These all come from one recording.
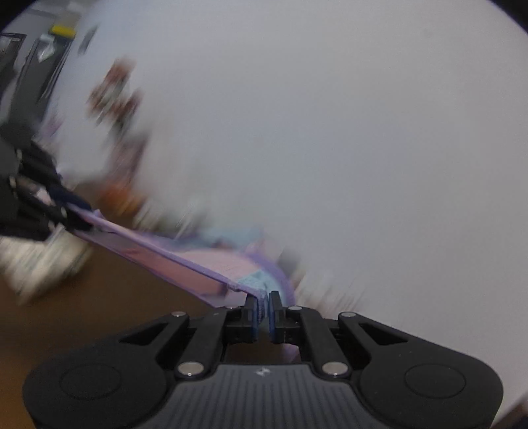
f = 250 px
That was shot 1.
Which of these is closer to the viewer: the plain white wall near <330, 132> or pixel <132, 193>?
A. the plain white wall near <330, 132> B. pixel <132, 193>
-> A
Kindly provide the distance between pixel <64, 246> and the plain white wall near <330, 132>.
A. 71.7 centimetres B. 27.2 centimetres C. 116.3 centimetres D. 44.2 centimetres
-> A
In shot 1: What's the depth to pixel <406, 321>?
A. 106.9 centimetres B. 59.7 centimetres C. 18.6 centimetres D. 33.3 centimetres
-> B
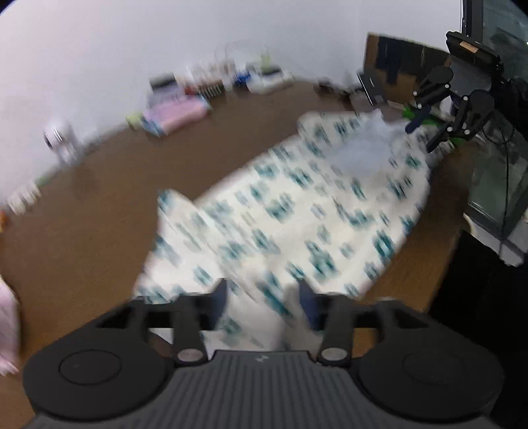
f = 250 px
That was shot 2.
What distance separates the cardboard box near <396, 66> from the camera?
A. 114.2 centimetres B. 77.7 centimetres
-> B
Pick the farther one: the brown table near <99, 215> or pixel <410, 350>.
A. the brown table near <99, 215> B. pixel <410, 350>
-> A
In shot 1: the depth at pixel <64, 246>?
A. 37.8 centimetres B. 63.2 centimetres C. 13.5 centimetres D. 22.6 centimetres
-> A
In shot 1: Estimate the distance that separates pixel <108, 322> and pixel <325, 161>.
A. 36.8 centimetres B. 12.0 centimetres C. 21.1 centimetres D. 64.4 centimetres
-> D
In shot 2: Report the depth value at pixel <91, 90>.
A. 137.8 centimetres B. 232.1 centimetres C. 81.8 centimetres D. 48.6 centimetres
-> D
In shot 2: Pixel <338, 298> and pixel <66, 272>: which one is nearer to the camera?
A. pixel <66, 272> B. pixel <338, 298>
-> B
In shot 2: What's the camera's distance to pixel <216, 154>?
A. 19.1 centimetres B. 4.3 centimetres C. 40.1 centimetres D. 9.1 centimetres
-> C
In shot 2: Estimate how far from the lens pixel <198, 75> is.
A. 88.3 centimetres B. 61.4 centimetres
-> B
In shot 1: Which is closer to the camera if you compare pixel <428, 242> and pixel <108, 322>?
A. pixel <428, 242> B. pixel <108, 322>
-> B
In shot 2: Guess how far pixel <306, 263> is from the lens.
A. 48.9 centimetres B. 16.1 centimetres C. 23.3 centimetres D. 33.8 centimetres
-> C
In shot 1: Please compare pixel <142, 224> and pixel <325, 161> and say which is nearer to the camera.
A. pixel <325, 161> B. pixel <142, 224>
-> A
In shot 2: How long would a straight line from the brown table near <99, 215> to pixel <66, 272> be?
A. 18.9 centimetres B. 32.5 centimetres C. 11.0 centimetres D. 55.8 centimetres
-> C
